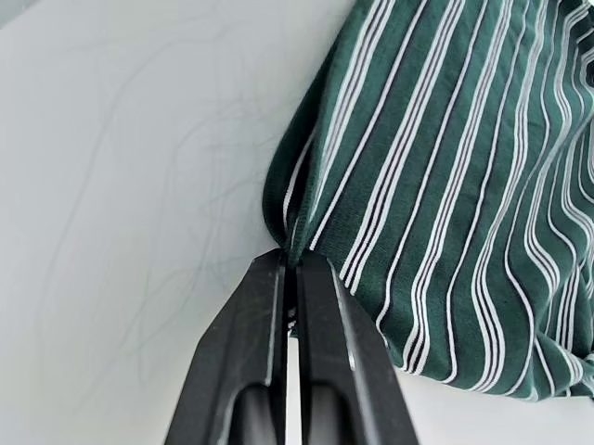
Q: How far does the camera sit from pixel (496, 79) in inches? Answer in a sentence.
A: The depth is 6.1 inches.
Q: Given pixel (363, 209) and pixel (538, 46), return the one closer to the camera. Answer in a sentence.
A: Pixel (363, 209) is closest.
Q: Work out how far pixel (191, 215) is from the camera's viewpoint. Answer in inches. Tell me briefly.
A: Roughly 3.7 inches from the viewpoint.
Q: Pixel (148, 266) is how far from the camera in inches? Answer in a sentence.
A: The depth is 3.5 inches.
